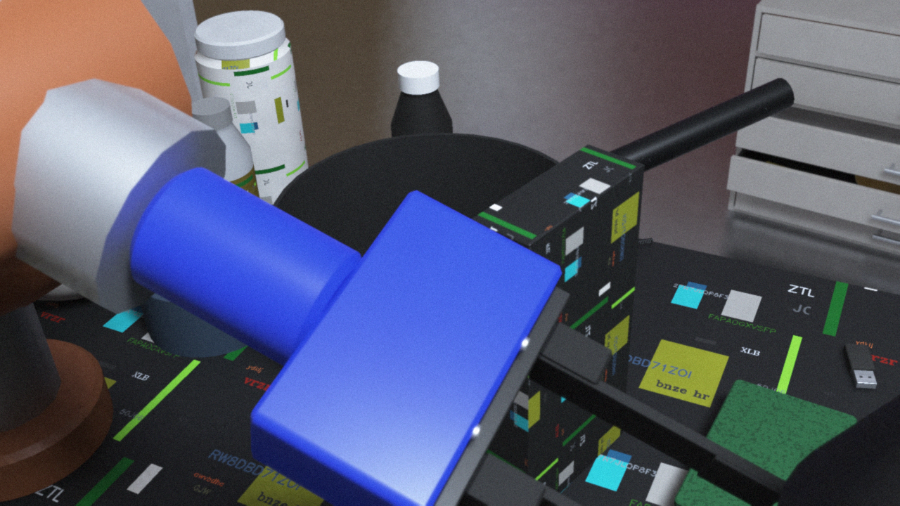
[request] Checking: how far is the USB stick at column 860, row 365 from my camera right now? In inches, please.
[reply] Depth: 24.8 inches.
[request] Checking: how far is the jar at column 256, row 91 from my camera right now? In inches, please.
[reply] Depth: 30.3 inches.
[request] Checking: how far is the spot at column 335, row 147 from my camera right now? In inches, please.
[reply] Depth: 109.9 inches.
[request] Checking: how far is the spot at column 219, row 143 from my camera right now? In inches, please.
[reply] Depth: 13.0 inches.
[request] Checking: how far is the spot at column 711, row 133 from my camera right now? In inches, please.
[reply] Depth: 25.7 inches.
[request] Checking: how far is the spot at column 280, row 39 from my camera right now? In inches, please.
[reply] Depth: 30.3 inches.
